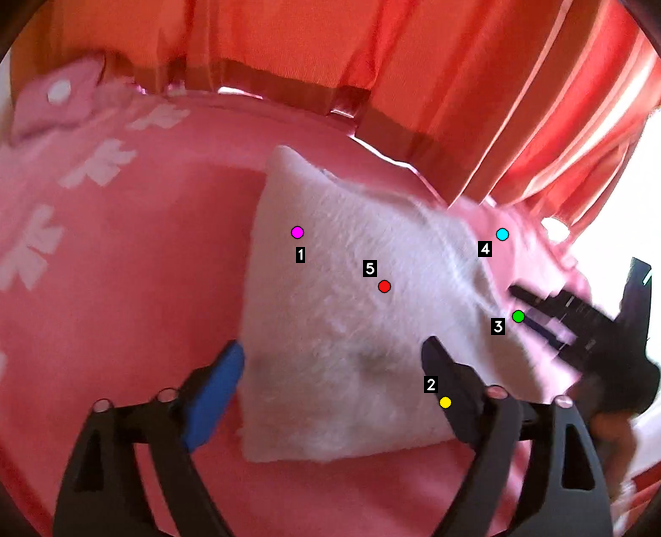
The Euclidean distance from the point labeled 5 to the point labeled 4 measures 41.5 centimetres.
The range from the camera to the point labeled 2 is 8.5 centimetres.
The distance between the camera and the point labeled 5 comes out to 16.5 centimetres.
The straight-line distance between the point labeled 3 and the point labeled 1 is 33.0 centimetres.
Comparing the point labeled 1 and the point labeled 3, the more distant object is the point labeled 3.
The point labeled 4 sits 43.5 centimetres from the camera.
